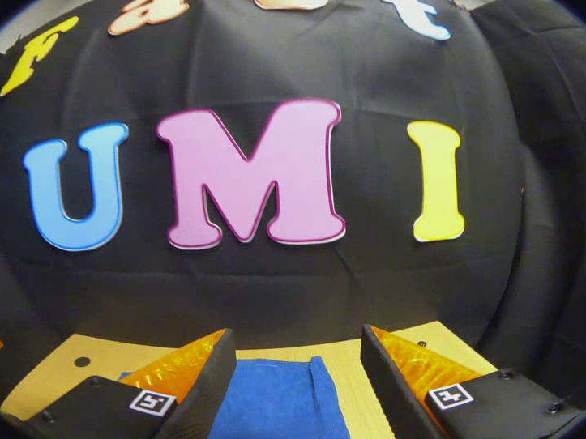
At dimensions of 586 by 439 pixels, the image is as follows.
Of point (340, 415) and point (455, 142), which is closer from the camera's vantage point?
point (340, 415)

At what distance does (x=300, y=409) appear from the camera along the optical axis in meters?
0.35

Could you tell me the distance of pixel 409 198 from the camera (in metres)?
0.51

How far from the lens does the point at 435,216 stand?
527 millimetres

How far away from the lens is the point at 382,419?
12.04 inches

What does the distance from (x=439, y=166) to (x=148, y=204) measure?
0.62m

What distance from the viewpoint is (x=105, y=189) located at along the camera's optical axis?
0.44m

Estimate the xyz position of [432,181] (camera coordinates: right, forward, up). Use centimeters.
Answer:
(30.4, 50.6, 9.6)

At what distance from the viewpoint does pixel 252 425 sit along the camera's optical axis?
0.31 metres

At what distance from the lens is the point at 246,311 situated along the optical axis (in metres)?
0.55

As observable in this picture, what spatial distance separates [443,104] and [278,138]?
0.39 meters

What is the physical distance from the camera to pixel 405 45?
424 mm

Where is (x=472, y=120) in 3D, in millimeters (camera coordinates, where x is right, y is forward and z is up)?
(438, 480, 280)

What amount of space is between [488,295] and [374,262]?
1.554 ft

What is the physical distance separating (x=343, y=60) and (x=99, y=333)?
3.301 feet

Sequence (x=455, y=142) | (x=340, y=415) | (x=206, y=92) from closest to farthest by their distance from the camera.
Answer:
1. (x=340, y=415)
2. (x=206, y=92)
3. (x=455, y=142)

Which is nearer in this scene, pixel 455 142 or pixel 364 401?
pixel 364 401

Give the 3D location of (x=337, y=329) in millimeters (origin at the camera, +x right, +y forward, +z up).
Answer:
(112, 586, -307)

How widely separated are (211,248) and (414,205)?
439 millimetres

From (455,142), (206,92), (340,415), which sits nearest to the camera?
(340,415)

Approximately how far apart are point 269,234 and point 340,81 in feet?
1.22

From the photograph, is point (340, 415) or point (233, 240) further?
point (233, 240)

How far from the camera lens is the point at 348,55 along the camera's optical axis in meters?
0.42
